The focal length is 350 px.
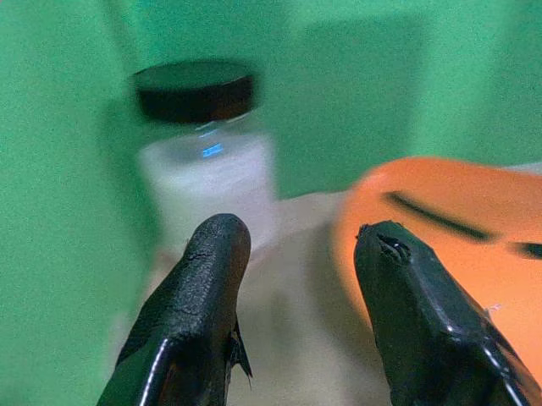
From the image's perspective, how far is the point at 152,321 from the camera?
0.061 m

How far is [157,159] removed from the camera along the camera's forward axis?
25.6cm

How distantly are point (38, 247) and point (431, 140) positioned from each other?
0.389m

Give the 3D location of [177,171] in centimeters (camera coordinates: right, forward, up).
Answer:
(-7.1, 25.6, 2.3)

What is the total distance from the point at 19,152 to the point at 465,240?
0.275m

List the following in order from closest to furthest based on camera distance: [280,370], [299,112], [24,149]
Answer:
[24,149] < [280,370] < [299,112]

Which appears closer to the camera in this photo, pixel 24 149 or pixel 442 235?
pixel 24 149

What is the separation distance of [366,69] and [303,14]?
0.082 m

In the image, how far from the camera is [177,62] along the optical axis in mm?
291

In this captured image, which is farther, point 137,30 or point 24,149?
point 137,30

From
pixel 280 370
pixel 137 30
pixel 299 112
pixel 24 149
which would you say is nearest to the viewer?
pixel 24 149

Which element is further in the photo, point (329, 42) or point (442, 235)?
point (329, 42)

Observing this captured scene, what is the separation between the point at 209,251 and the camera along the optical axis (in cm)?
7.4

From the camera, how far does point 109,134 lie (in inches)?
10.53

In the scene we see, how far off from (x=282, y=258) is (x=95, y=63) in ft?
0.716

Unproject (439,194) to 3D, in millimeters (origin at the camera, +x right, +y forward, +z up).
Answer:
(135, 279, 6)

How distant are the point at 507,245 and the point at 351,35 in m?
0.224

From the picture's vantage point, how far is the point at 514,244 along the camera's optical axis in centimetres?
23.1

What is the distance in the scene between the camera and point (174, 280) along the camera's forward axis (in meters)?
0.070

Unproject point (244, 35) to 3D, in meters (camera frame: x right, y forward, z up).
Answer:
(-0.026, 0.309, 0.150)

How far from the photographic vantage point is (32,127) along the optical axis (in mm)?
186

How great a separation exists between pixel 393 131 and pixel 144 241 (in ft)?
0.932

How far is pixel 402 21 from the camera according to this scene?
1.056ft
